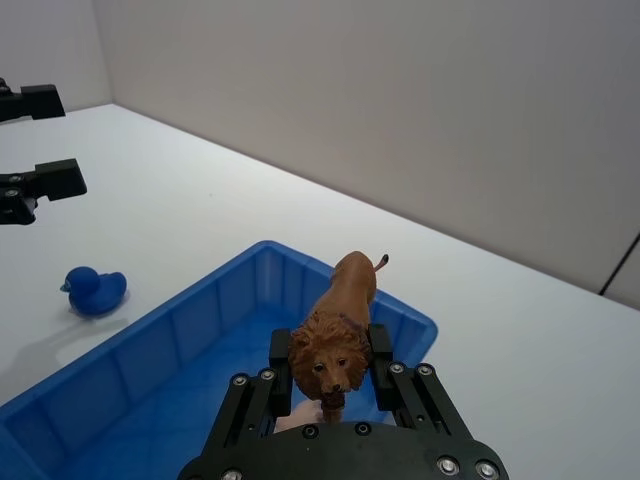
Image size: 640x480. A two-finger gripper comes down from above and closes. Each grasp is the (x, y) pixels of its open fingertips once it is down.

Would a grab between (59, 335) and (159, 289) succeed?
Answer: No

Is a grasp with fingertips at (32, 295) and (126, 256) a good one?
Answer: No

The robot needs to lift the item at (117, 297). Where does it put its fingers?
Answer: [[47, 316], [142, 272]]

